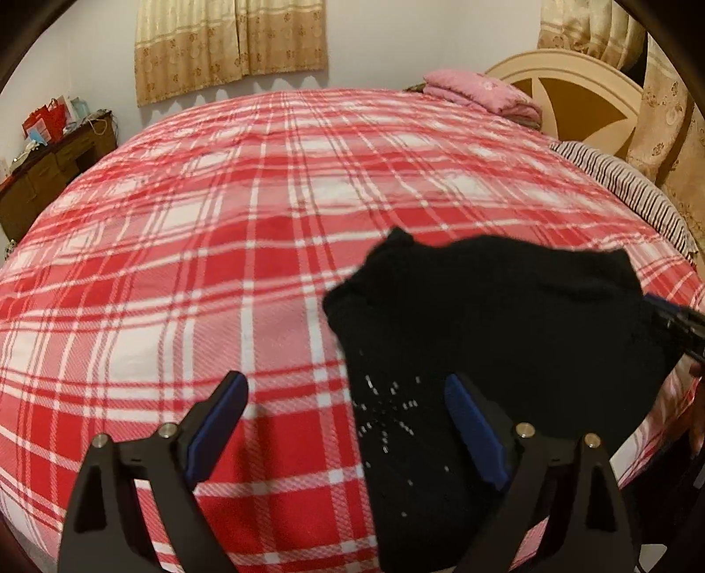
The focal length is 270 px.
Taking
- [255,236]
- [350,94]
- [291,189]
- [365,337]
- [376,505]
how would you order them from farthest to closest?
[350,94] > [291,189] > [255,236] > [365,337] > [376,505]

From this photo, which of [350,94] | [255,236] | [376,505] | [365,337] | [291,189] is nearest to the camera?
[376,505]

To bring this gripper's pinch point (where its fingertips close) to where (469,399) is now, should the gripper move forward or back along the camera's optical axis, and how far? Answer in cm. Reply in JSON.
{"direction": "back", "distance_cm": 4.0}

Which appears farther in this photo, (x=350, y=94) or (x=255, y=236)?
(x=350, y=94)

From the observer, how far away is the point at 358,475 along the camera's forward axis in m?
0.11

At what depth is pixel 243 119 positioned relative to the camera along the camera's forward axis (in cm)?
53.4

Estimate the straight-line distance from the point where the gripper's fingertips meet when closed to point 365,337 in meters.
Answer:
0.02

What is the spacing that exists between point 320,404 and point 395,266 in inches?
3.28

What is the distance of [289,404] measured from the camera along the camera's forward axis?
5.24 inches

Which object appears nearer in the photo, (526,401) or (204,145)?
(526,401)

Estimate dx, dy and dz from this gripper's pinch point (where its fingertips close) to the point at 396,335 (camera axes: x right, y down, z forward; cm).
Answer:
(2.7, -1.7, 0.3)

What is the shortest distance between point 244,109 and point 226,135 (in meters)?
0.35

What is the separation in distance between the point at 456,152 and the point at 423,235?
28.7 cm

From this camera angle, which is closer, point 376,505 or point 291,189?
point 376,505

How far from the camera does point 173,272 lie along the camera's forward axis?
18.2 centimetres

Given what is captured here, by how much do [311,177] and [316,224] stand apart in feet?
0.32

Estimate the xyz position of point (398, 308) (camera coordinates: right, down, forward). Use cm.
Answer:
(2.8, 0.4, 13.9)

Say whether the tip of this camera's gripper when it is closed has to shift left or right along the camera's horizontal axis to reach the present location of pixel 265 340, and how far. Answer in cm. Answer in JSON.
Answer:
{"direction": "left", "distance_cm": 4.6}

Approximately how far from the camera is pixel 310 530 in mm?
92

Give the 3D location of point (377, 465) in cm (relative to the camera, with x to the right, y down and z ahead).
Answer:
(1.4, 7.0, 9.9)

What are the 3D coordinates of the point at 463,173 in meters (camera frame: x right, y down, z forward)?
(0.165, -0.176, 0.319)

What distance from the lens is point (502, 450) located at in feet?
0.20

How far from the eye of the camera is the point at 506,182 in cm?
32.4

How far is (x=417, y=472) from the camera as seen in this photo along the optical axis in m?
0.09

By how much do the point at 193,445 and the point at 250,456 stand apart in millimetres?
61

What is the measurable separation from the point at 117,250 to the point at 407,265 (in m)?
0.28

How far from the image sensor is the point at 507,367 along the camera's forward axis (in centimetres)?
11.8
